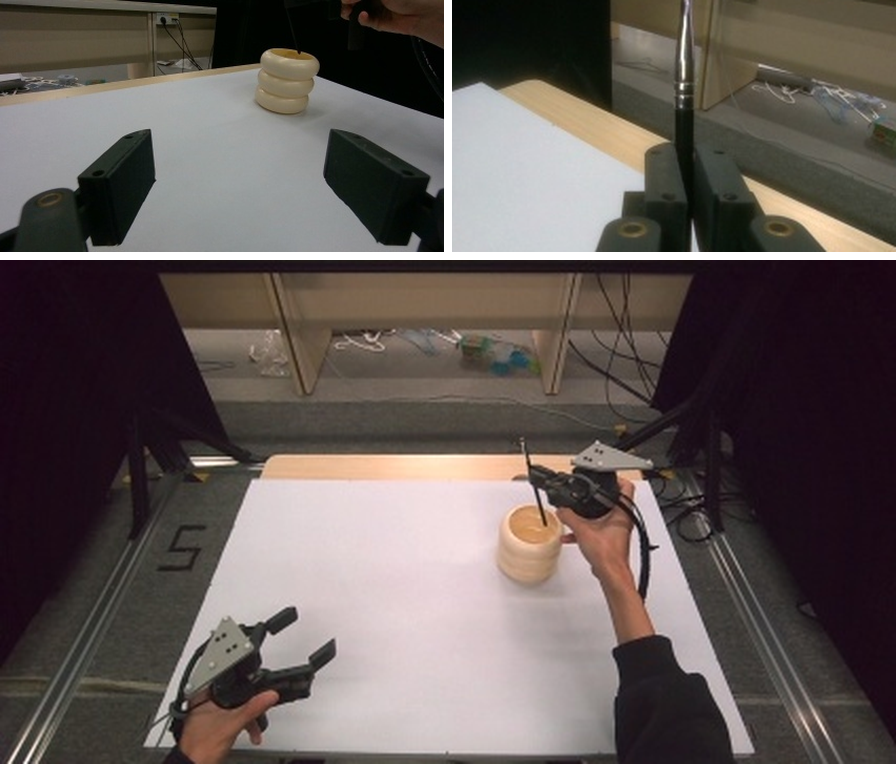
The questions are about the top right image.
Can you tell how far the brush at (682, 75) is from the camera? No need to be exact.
approx. 10cm
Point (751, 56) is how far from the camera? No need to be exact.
approx. 144cm
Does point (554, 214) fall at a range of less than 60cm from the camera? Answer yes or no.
yes
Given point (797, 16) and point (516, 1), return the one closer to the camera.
point (516, 1)
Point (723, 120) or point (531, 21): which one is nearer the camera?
point (531, 21)
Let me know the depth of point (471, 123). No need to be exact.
approx. 44cm
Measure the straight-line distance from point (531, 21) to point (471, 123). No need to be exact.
approx. 68cm
